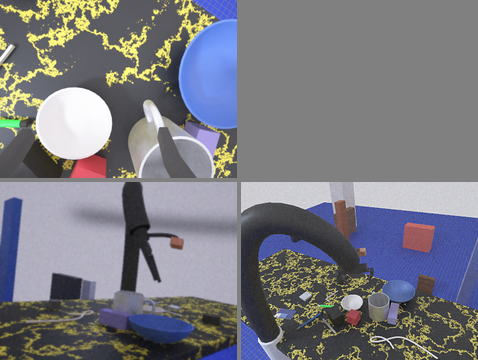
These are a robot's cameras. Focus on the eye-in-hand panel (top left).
**depth of the pen at pixel x=5, y=123
(Unit: centimetres) Digits only.**
21.8

**Let me know the depth of the block at pixel x=87, y=177. (Unit: centimetres) Digits only.**
20.1

**How far is the bowl at pixel x=73, y=123 from me, looking through this camera, in centimetres? Digits only.**
23.1

**distance from camera to the mug at pixel x=153, y=163, in centimetres? Digits only.**
24.7

**Distance from camera to the point at x=73, y=133: does it exceed 50 cm?**
no

